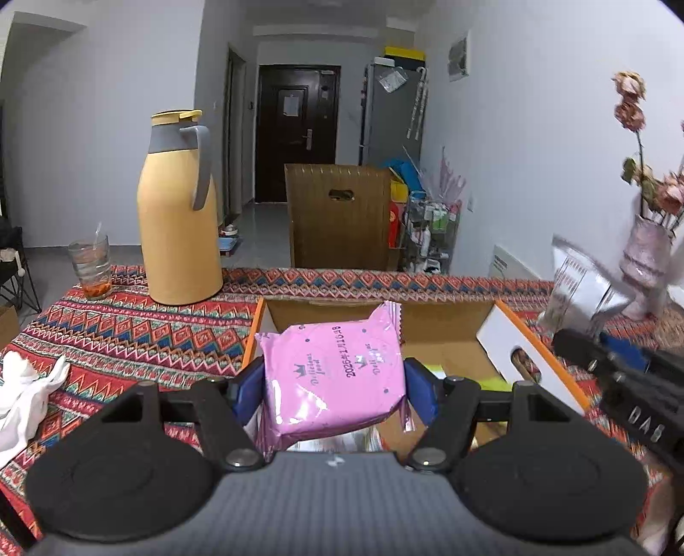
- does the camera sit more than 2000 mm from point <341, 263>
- No.
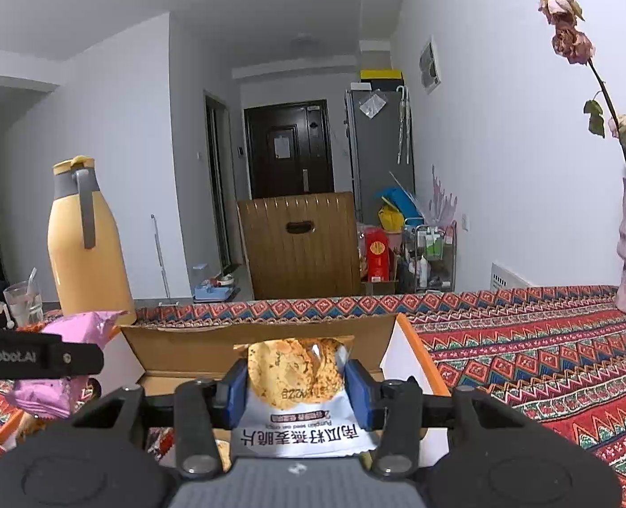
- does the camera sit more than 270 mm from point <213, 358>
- Yes.
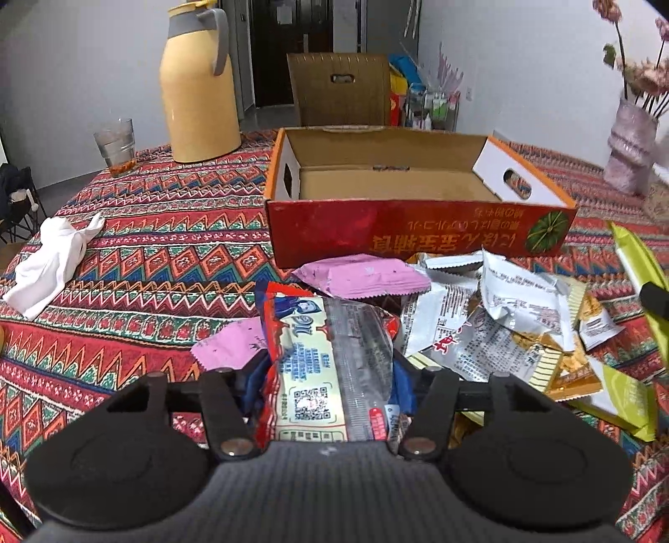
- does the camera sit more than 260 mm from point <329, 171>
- Yes.
